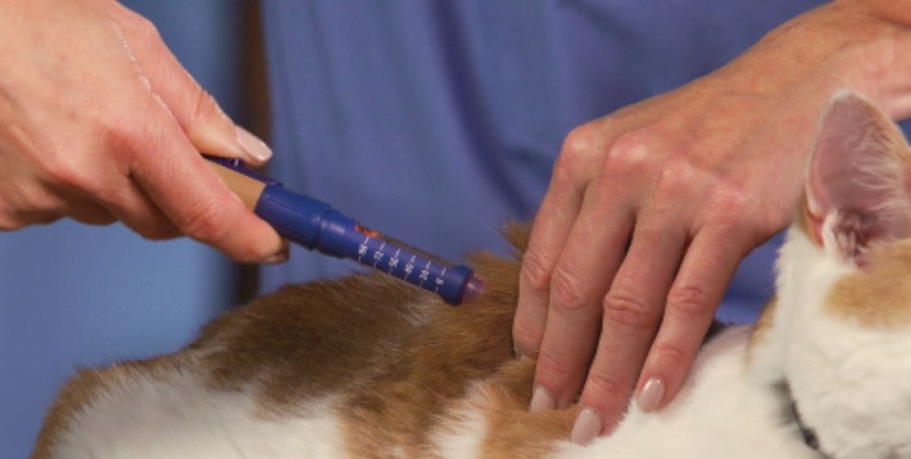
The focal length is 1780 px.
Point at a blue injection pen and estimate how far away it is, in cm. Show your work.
Pixel: (346, 235)
Opposite edges: (203, 155), (475, 296)
Apparent size = sqrt((475 - 203)^2 + (296 - 155)^2) = 306 px
Physical size: about 10.5 cm
Depth = focal length * physical size / apparent size = 1780 * 10.5 / 306 = 61.1 cm
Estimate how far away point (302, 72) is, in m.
0.812
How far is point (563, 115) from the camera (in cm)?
77.6
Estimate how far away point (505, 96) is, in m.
0.785
